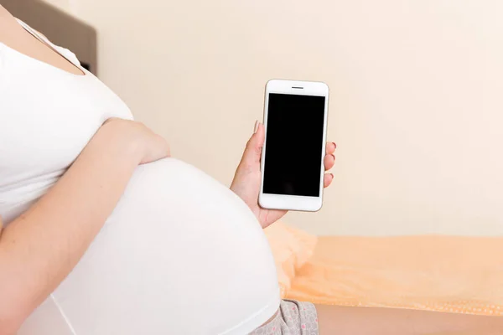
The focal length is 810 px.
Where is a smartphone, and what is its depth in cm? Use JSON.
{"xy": [293, 145], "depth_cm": 88.9}
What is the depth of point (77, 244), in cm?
61.3
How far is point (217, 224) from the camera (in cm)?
67.2
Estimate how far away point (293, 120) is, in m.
0.894
